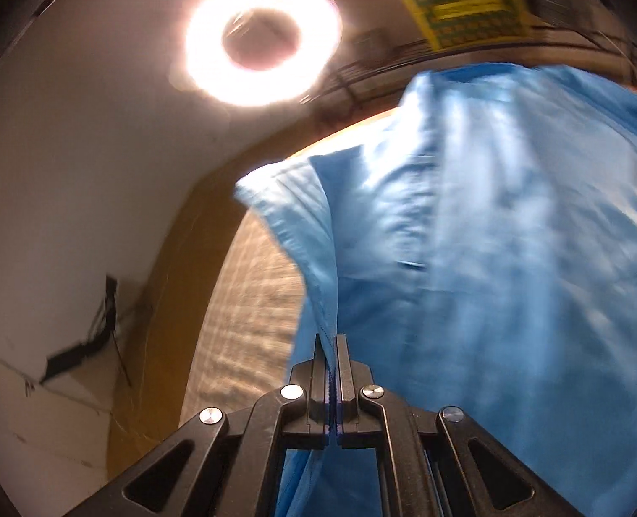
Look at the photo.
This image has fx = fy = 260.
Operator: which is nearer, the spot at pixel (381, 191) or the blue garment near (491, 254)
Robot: The blue garment near (491, 254).
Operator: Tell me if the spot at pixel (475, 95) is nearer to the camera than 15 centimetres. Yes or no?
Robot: No.
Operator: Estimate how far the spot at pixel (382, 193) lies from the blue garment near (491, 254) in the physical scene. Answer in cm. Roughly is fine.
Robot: About 13 centimetres.
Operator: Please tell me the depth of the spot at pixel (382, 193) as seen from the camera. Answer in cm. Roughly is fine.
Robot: About 26 centimetres.
